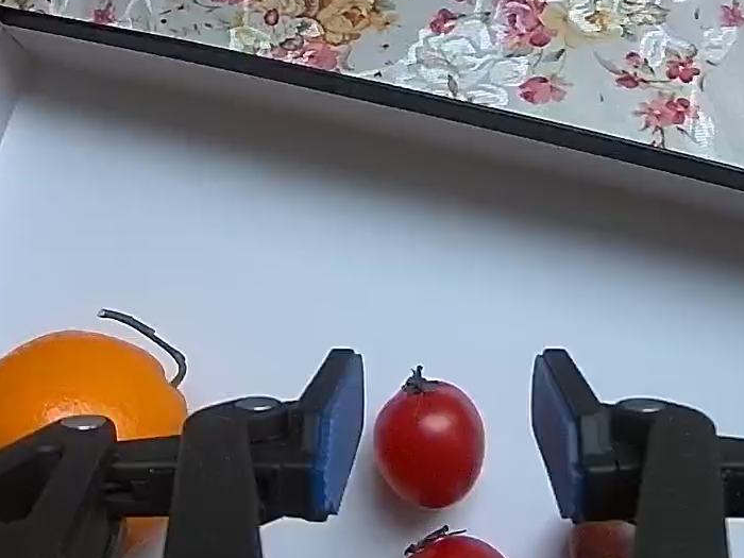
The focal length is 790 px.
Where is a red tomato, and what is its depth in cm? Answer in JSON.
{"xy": [426, 428], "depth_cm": 19.7}
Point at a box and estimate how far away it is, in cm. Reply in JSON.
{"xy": [272, 213], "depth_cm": 25.2}
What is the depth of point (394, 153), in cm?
25.5
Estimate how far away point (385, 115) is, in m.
0.24
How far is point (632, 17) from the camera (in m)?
0.28
